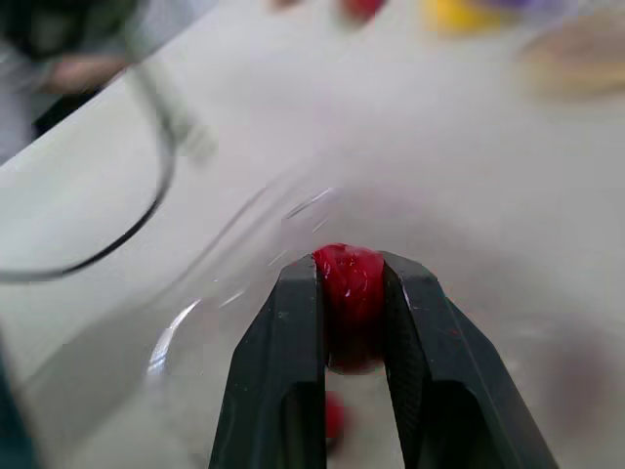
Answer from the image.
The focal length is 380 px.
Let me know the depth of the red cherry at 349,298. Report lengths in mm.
about 80 mm

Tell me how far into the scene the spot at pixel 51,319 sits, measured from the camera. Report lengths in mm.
about 329 mm

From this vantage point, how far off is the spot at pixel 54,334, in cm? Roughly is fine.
about 32 cm

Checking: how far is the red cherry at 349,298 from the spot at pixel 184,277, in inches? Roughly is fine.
about 10 in

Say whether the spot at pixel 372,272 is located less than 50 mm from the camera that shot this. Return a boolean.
false

